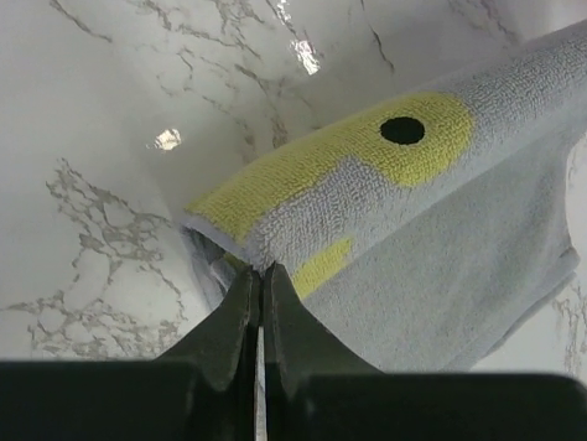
I'd like to know which is nearer the camera: the surface at (331,122) or the surface at (34,134).

The surface at (34,134)

Which of the surface at (430,39) and the surface at (52,150) is at the front, depth-wise?

The surface at (52,150)

How far is the surface at (430,39) located from the surface at (150,92)? Answer in m. Roughly is fine.

About 0.15 m

Tell me the distance from the viewpoint to the surface at (281,71). Answer in m. Roughly is fine.

About 0.21 m

For this photo, is the surface at (150,92) or the surface at (521,383) closer to the camera?

The surface at (521,383)

In the actual world, the surface at (521,383) is how far from the surface at (34,134)? Answer in m. Roughly is fine.

About 0.17 m

